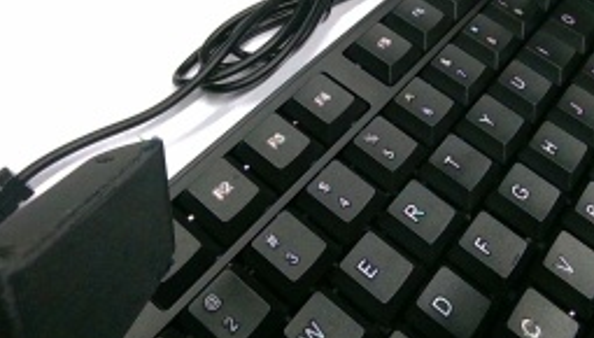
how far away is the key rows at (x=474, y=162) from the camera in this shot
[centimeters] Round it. About 13 cm.
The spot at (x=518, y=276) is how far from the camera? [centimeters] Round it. About 12 cm.
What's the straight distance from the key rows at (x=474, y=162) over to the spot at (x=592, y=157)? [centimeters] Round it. About 4 cm.
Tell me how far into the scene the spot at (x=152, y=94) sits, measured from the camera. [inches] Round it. About 7 in.
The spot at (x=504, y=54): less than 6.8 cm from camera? No.
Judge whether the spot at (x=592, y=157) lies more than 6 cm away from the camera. Yes.
